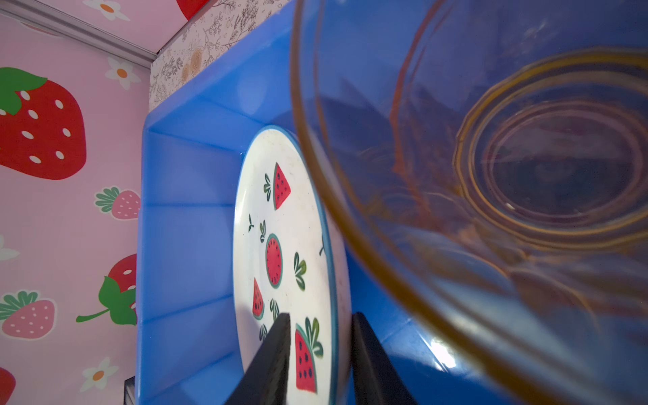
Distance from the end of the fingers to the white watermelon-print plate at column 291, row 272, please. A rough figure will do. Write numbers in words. Four centimetres
